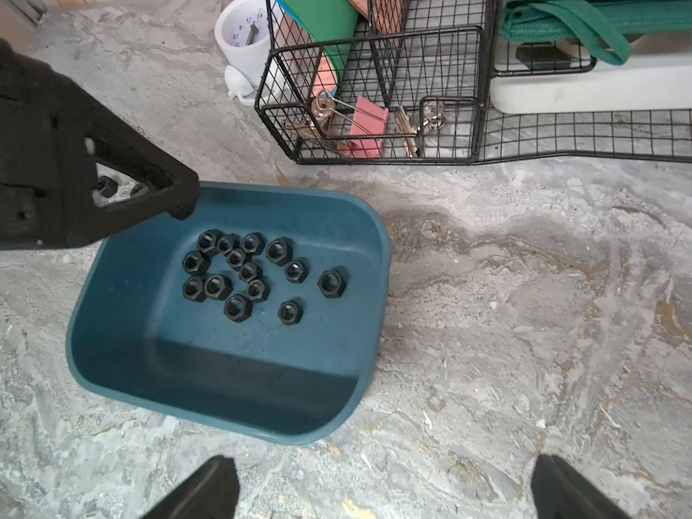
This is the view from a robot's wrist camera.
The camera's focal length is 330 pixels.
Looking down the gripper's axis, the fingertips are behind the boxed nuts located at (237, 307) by 20 centimetres.
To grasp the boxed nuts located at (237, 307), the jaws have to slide left.
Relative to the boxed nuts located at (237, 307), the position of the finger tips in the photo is lower.
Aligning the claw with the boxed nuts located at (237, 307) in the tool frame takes 14 centimetres left and 6 centimetres down.
